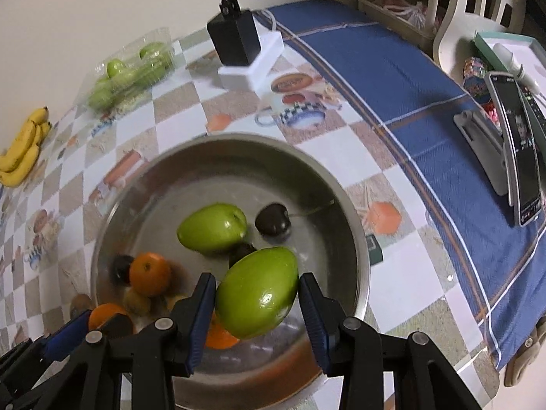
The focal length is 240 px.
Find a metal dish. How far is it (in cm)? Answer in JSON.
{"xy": [254, 379], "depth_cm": 15.3}
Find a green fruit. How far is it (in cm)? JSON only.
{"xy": [256, 293], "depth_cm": 10.7}
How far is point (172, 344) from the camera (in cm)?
7.0
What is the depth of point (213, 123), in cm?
25.3
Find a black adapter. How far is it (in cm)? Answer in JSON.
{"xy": [233, 33], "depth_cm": 19.3}
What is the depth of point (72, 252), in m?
0.24
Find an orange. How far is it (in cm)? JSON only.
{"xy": [149, 271], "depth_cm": 17.5}
